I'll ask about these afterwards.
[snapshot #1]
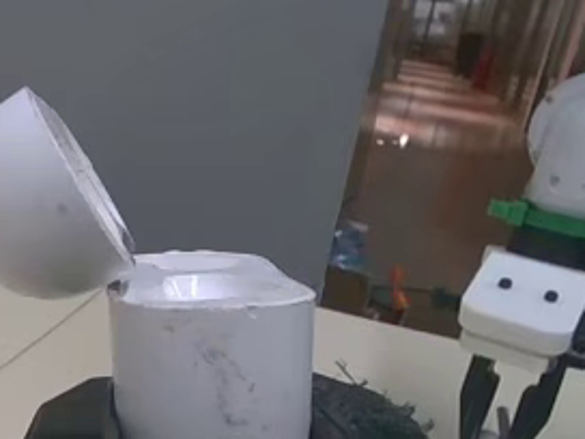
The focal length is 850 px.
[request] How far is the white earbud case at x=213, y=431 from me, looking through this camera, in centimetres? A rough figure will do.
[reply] 8
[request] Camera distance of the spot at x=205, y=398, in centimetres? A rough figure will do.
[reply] 8
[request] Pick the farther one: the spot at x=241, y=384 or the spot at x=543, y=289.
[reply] spot at x=543, y=289
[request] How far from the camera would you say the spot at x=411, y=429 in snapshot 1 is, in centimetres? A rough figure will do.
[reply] 8
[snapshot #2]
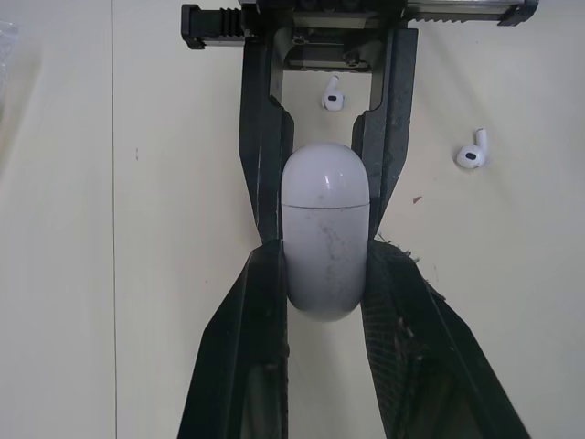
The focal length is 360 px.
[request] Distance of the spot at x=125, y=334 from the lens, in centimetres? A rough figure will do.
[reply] 24
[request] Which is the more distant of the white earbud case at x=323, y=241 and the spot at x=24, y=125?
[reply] spot at x=24, y=125
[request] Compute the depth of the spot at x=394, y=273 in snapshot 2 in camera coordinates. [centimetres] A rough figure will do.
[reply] 7
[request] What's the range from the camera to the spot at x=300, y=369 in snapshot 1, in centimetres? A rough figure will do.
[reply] 8
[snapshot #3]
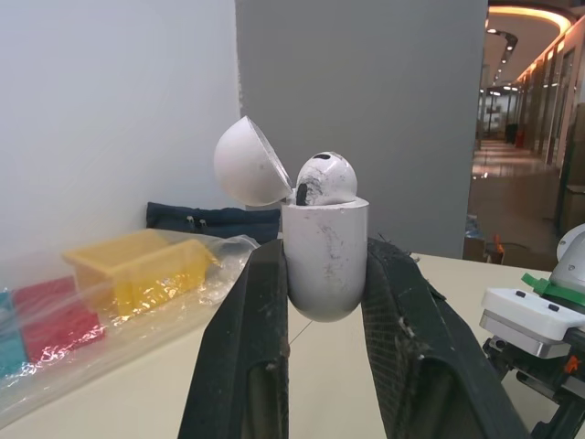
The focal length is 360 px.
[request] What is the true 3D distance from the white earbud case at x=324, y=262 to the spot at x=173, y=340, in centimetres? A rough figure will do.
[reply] 35
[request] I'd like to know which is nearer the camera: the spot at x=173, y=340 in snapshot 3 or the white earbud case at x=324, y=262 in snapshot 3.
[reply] white earbud case at x=324, y=262 in snapshot 3
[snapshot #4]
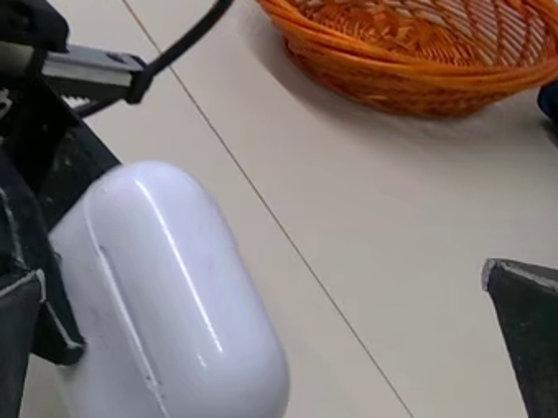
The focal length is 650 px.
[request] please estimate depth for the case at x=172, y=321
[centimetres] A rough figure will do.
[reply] 10
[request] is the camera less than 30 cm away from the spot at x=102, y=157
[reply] Yes
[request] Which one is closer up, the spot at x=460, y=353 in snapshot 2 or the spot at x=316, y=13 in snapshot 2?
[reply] spot at x=460, y=353 in snapshot 2
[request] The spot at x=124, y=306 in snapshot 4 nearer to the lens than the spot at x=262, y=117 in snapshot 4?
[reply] Yes
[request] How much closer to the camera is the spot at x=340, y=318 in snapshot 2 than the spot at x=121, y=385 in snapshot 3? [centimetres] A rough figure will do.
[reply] 23
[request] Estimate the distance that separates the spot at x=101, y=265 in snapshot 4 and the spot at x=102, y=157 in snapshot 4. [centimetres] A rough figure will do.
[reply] 5
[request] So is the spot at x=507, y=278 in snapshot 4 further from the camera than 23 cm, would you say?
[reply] No
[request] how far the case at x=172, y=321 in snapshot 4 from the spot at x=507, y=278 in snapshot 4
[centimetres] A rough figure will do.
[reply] 5
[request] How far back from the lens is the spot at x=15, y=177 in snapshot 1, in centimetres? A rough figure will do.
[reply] 8
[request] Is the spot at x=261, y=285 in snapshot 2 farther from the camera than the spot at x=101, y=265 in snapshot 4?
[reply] No
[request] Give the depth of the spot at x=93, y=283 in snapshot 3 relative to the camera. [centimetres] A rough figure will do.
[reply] 44
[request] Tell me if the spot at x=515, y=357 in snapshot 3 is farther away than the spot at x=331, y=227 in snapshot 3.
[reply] Yes
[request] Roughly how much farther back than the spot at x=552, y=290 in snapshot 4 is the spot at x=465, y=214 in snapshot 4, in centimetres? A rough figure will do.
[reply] 40
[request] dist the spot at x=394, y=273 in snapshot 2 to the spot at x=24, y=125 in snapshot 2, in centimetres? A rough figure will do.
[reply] 38
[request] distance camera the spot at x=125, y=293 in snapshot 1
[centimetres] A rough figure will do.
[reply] 8
